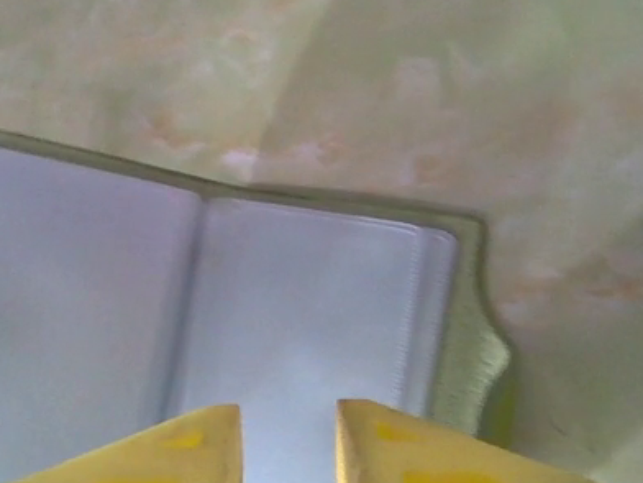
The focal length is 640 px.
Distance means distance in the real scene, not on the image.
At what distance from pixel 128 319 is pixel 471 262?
0.305 ft

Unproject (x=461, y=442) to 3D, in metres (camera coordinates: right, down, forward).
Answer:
(0.016, 0.024, 0.079)

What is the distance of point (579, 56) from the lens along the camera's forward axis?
157 millimetres

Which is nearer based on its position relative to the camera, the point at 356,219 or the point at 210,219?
the point at 356,219

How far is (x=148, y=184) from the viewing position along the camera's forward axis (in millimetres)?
176

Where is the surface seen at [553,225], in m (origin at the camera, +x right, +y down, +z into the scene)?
(0.055, -0.004, 0.155)

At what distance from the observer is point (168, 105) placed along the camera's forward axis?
214 mm

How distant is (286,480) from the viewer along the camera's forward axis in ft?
0.582

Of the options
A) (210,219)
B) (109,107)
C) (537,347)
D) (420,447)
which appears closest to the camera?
(420,447)

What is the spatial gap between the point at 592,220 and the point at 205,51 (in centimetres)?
13.1

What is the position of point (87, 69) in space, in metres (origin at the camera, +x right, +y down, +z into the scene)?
(-0.090, -0.066, 0.235)

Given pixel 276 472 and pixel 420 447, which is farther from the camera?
pixel 276 472

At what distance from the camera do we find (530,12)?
0.536 feet

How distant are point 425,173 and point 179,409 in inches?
3.83

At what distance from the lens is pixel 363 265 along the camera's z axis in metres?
0.175

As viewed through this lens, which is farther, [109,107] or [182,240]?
[109,107]

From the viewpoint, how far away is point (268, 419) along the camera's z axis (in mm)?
182

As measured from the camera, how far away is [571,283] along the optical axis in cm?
15.2

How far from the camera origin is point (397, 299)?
0.558 feet

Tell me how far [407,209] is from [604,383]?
61mm

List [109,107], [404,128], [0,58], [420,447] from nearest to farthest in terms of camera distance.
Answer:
[420,447], [404,128], [109,107], [0,58]

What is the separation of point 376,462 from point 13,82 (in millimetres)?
242

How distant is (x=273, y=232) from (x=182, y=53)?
0.075m
